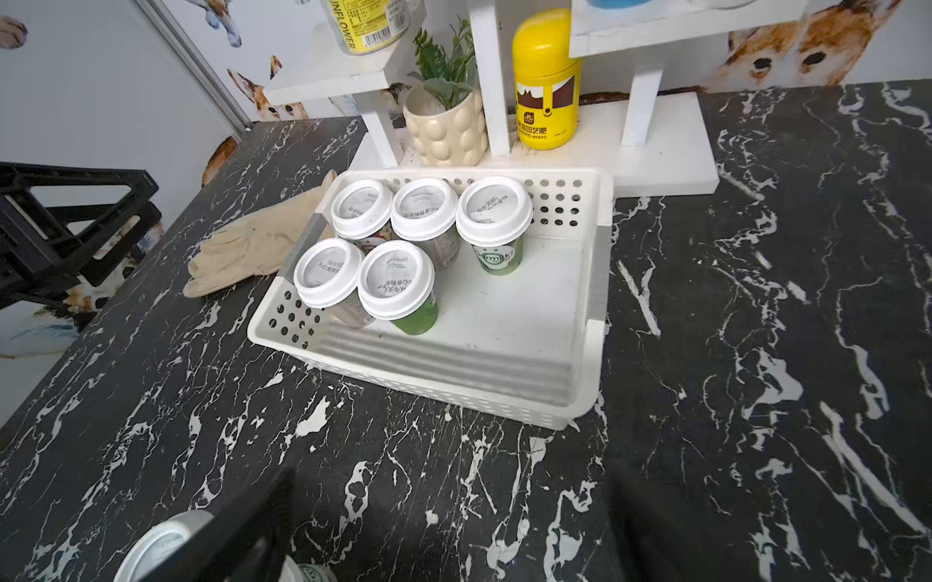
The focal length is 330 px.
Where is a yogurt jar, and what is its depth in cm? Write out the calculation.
Position in the image: (493, 209)
Endpoints: (456, 215), (524, 231)
Apparent span = √((524 − 456)² + (231 − 215)²) = 70 px
Actual span ≈ 6.3 cm
Distance = focal length × actual span / apparent span = 330 × 6.3 / 70 = 29.7 cm
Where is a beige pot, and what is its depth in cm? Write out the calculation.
Position in the image: (451, 138)
Endpoints: (406, 125), (485, 125)
Apparent span = 485 − 406 = 79 px
Actual span ≈ 9.7 cm
Distance = focal length × actual span / apparent span = 330 × 9.7 / 79 = 40.5 cm
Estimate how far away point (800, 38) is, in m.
0.371
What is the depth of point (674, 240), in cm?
32.6
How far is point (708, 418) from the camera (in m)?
0.248
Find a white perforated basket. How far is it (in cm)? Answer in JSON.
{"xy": [506, 356], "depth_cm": 30.8}
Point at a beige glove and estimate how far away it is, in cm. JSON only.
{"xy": [247, 247], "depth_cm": 48.4}
